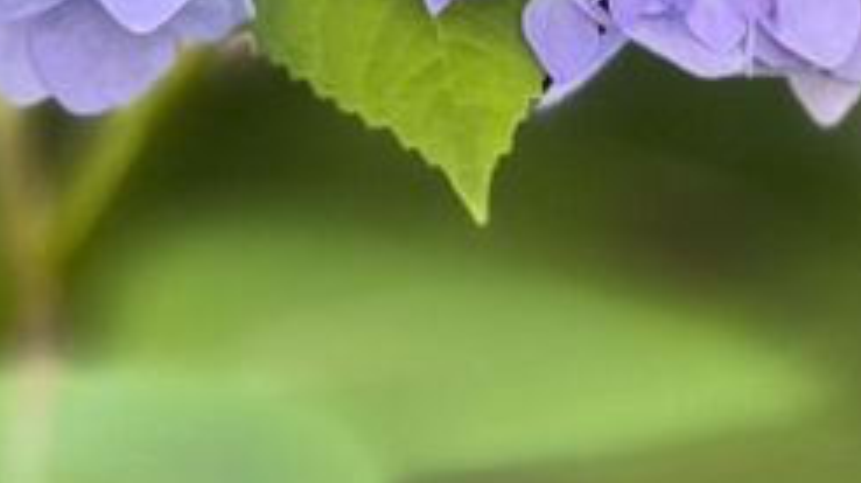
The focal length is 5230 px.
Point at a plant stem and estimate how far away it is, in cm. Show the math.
Location: (64, 204)
Edge pixels: (22, 348), (183, 50)
Span in the image = sqrt((183 - 22)^2 + (348 - 50)^2) = 339 px
Actual span: about 4.2 cm
Distance from the camera = focal length * actual span / span in the image = 5230 * 4.2 / 339 = 64.8 cm
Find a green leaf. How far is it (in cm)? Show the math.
Location: (449, 348)
Edge pixels: (113, 292), (813, 404)
Span in the image = sqrt((813 - 113)^2 + (404 - 292)^2) = 709 px
Actual span: about 9.8 cm
Distance from the camera = focal length * actual span / span in the image = 5230 * 9.8 / 709 = 72.3 cm
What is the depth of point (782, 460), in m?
0.803
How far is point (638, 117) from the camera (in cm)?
87.6
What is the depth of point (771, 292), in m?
0.849
